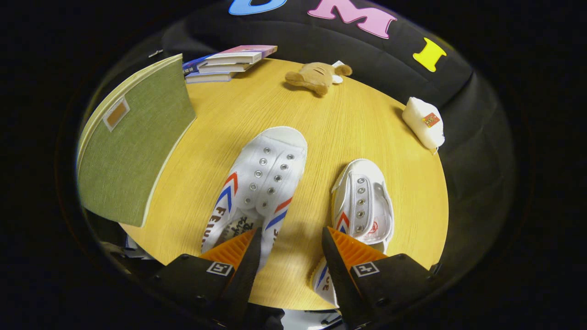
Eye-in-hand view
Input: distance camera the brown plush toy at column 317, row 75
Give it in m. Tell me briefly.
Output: From the lens, the brown plush toy at column 317, row 75 is about 0.303 meters away.
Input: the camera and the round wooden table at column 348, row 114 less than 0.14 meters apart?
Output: no
